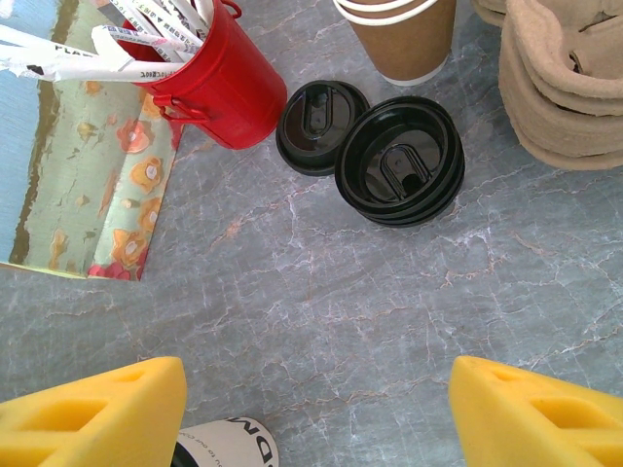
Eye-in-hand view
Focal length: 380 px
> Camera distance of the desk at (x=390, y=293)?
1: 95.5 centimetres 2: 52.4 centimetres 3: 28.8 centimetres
3
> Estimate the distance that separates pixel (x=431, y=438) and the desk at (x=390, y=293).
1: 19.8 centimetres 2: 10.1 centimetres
2
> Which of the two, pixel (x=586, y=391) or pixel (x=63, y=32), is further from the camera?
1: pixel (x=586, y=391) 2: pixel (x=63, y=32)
2
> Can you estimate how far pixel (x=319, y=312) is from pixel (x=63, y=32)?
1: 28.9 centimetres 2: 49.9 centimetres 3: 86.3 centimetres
1
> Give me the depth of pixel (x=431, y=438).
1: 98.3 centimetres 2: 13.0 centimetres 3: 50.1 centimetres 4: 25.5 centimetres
4
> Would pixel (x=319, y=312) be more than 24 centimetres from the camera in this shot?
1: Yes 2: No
1
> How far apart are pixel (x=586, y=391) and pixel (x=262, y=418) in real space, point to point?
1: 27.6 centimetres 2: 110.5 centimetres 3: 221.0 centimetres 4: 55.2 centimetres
1
